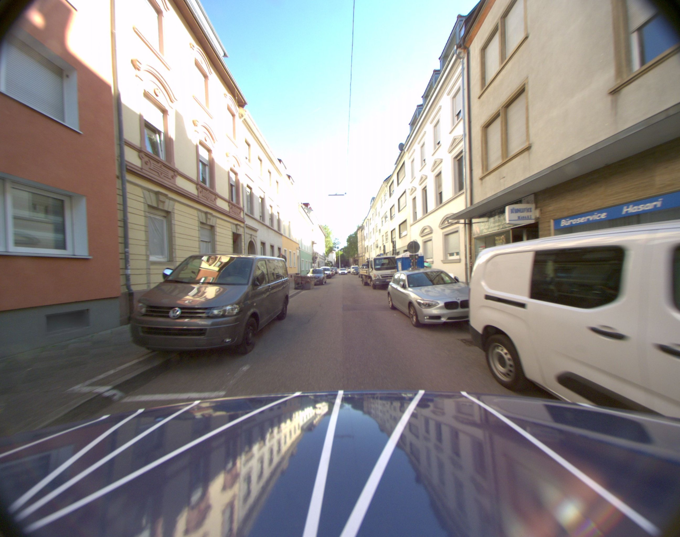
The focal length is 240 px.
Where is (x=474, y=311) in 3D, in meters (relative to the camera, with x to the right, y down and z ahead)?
(1.89, 0.56, 3.38)

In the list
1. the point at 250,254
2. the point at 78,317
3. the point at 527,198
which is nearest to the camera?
the point at 78,317

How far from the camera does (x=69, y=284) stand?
5035 millimetres

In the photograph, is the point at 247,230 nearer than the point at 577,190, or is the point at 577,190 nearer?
the point at 577,190

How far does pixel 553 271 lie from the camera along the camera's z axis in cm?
225

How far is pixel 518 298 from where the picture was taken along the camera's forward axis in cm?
260

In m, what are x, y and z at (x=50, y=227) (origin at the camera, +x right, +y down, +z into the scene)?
(-6.40, -0.96, 5.25)

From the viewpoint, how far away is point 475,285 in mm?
3387

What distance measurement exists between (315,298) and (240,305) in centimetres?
929

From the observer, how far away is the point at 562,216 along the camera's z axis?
21.1 feet

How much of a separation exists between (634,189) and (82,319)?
12.0m

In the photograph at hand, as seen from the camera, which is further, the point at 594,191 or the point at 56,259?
the point at 594,191

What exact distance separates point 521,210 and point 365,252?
54486mm

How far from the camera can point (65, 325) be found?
5.17 meters

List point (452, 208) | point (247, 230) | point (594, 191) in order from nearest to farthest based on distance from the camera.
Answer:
point (594, 191) → point (452, 208) → point (247, 230)

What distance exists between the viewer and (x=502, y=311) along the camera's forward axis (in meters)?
2.77

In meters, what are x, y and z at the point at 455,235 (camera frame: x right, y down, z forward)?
(6.32, -1.98, 13.17)

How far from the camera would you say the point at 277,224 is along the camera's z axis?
22.1 m

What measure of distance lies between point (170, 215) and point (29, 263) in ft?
14.0

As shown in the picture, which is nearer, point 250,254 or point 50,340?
point 50,340

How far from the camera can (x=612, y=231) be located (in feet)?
18.8

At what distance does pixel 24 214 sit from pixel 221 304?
19.6 m

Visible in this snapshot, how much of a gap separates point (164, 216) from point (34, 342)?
4.86 metres
